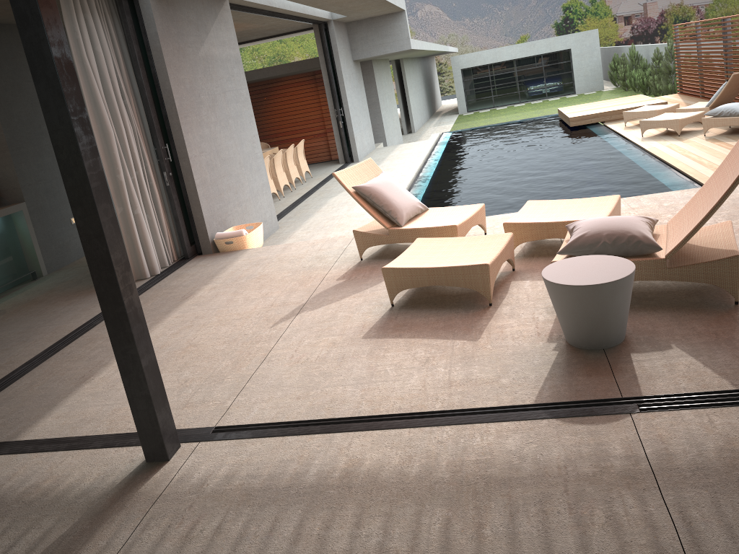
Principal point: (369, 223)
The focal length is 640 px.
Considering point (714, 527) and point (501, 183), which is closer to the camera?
point (714, 527)

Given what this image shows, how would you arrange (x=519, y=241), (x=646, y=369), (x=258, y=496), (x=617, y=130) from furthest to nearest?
1. (x=617, y=130)
2. (x=519, y=241)
3. (x=646, y=369)
4. (x=258, y=496)

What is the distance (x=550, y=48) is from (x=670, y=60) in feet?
34.1

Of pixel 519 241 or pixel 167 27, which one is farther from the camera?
pixel 167 27

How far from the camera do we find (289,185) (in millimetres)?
12218

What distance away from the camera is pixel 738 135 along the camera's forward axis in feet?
31.8

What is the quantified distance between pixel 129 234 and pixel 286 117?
1376 centimetres

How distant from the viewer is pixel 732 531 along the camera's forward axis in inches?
78.4

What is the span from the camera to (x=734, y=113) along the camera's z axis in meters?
9.75

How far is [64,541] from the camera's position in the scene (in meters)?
2.56

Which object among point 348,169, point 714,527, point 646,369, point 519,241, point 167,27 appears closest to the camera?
point 714,527

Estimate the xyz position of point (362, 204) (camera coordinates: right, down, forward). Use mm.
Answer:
(-60, -167, 5610)

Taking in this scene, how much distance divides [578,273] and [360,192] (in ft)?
8.62

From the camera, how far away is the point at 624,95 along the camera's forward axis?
82.6 ft

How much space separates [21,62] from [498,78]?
25696 mm

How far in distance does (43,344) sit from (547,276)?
3971mm

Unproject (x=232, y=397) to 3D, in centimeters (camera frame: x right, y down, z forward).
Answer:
(-77, 98, 358)

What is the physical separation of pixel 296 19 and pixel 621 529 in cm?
1189

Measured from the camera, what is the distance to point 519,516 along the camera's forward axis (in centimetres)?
223

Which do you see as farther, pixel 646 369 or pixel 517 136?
pixel 517 136

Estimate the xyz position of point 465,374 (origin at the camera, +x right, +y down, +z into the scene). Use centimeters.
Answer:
(50, 79, 334)

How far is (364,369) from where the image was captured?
3.62m

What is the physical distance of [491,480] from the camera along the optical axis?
2442 millimetres
